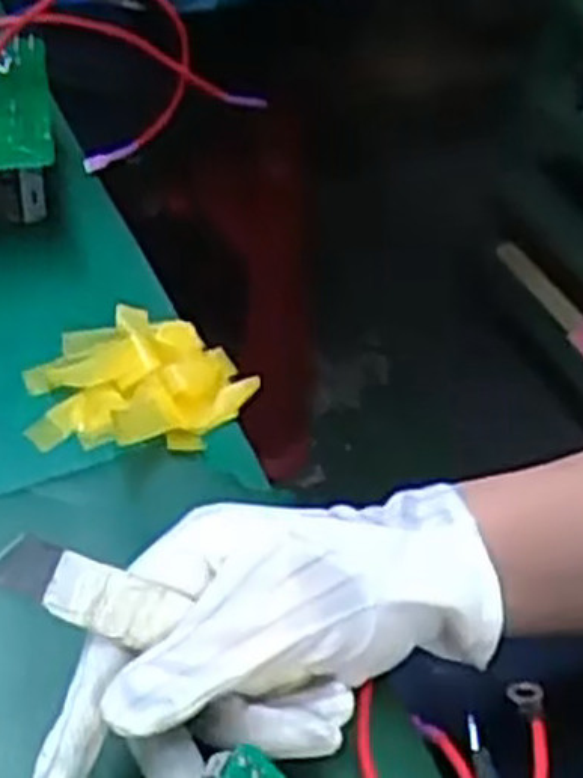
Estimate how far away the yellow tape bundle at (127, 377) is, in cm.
49.7
